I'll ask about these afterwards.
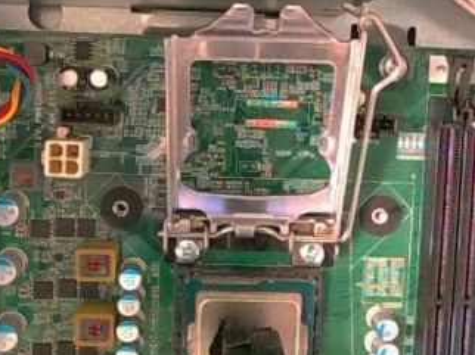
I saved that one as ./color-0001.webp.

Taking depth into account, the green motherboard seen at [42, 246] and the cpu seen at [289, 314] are 0.07 m apart.
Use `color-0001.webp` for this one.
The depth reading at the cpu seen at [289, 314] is 0.17 m.
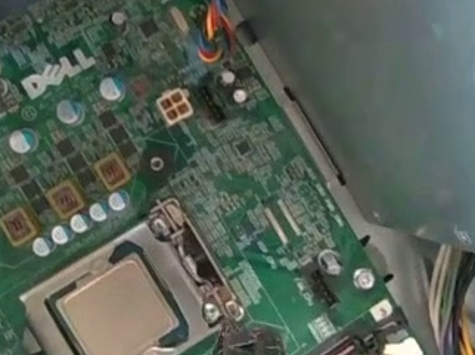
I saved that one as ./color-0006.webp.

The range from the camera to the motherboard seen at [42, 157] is 0.21 m.
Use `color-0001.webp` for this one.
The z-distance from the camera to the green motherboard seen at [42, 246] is 0.17 m.
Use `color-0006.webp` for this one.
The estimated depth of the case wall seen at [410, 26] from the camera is 0.12 m.
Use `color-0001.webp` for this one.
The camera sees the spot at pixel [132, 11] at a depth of 0.17 m.
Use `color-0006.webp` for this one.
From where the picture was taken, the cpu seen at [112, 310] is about 0.21 m away.
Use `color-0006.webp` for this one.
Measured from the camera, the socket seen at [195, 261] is 0.21 m away.
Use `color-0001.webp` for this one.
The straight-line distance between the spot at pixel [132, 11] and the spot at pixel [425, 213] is 0.11 m.
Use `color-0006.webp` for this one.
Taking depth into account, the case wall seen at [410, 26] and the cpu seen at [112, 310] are 0.14 m apart.
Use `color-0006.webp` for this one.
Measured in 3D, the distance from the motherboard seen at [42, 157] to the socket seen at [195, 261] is 0.07 m.
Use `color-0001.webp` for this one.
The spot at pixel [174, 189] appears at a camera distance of 0.16 m.
